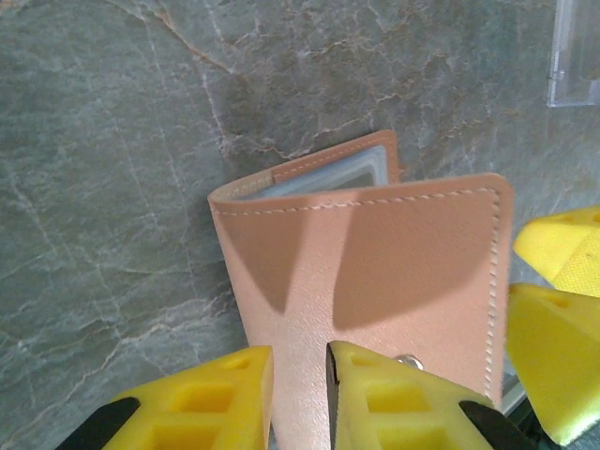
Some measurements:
the spot at column 328, row 214 distance to camera	0.088 m
the spot at column 447, row 32 range from camera	0.160 m
the spot at column 271, row 259 distance from viewpoint	0.095 m
the spot at column 394, row 17 distance from lens	0.138 m
the spot at column 439, row 194 camera range	0.083 m
depth of the spot at column 136, row 411	0.061 m
Distance (the spot at column 447, row 32, the spot at column 439, row 194)	0.115 m
